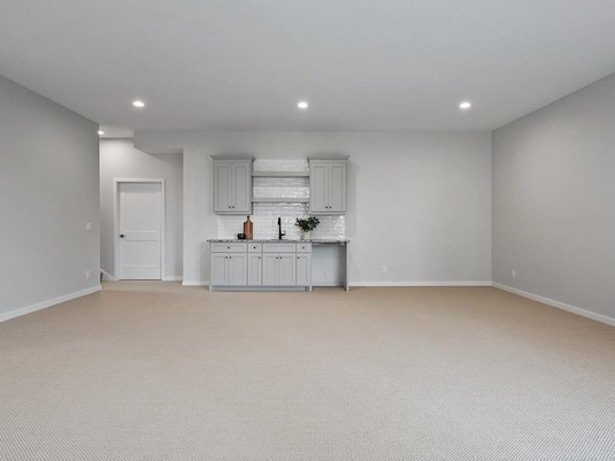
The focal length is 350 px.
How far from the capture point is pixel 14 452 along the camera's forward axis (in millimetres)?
1688

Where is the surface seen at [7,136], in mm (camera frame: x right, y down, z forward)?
(-3641, -1144, 4202)

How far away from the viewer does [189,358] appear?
2940 mm

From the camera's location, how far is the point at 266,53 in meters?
3.66

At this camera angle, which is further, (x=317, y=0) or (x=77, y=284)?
(x=77, y=284)

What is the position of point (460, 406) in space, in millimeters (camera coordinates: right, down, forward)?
(926, 1067, 2185)

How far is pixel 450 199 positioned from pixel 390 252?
1.51m

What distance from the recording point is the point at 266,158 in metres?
6.67

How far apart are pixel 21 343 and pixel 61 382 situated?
129 centimetres

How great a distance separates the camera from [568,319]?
4.40 metres

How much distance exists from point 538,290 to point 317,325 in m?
3.70

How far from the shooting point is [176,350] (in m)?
3.13

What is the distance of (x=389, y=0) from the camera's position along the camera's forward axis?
281 centimetres

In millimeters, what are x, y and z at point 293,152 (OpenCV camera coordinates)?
(-265, -1475, 6671)

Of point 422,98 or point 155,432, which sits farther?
point 422,98

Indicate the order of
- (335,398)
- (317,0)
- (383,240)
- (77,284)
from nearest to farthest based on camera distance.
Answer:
1. (335,398)
2. (317,0)
3. (77,284)
4. (383,240)

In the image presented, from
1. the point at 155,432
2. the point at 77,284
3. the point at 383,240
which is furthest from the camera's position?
the point at 383,240

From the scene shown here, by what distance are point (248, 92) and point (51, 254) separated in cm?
361

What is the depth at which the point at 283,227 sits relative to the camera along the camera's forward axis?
6.66 meters

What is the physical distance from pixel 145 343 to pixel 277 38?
124 inches

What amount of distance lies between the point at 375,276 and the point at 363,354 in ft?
12.3

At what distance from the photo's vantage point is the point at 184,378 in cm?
253

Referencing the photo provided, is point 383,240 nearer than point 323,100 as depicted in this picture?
No
